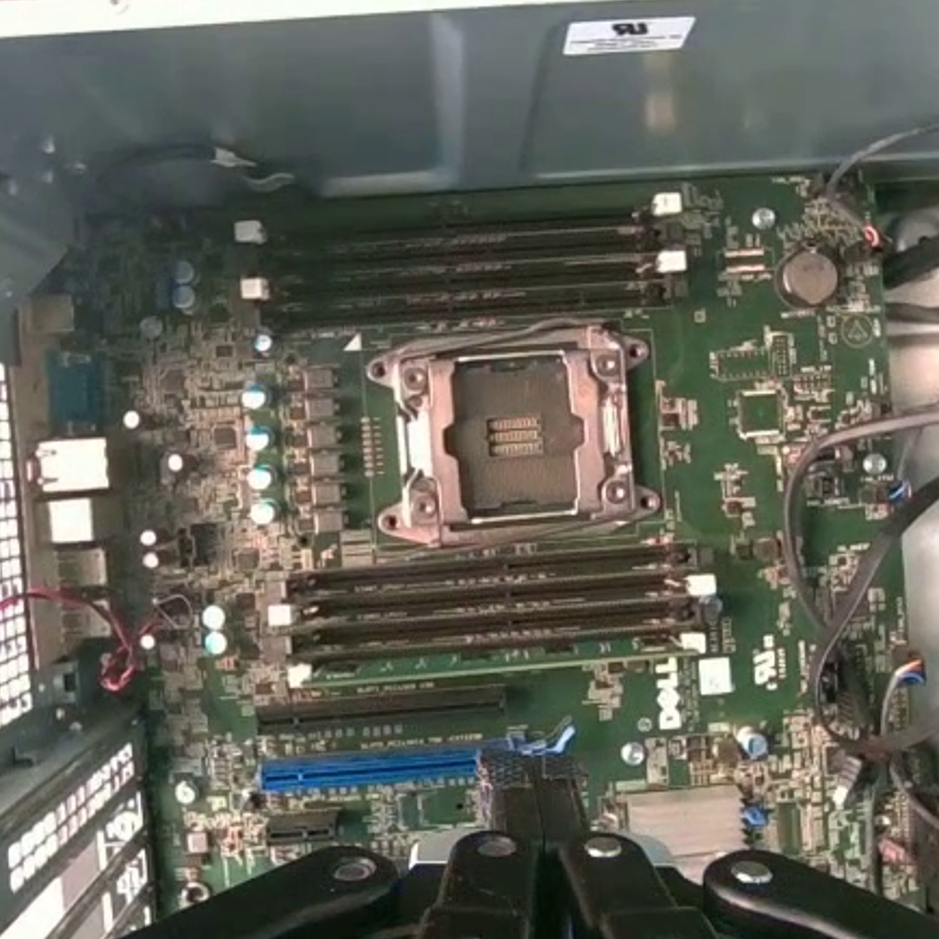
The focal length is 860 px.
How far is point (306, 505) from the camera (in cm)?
31.2
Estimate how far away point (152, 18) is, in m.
0.164
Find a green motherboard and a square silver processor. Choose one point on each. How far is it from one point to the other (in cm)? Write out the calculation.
Green motherboard: at (386, 559), depth ~ 31.3 cm
Square silver processor: at (516, 435), depth ~ 31.2 cm
Offset in the image plane ~ 6.6 cm
Depth offset = 31.3 - 31.2 = 0.1 cm
Distance = sqrt(offset in the image plane**2 + depth offset**2) = sqrt(6.6**2 + 0.1**2) = 6.6 cm
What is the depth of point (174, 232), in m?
0.311
